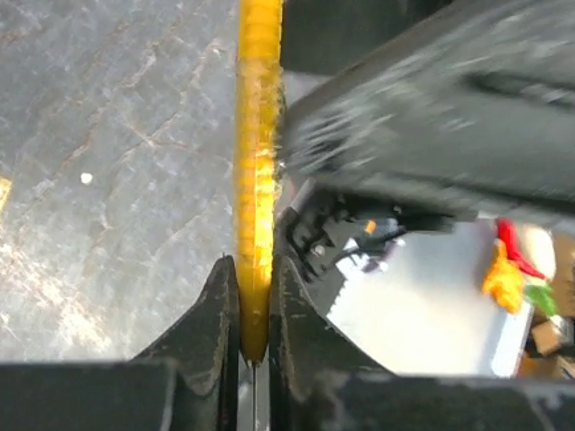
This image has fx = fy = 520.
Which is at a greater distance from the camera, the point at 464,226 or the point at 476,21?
the point at 464,226
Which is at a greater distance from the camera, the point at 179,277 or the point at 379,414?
the point at 179,277
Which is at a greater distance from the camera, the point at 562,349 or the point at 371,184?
the point at 562,349
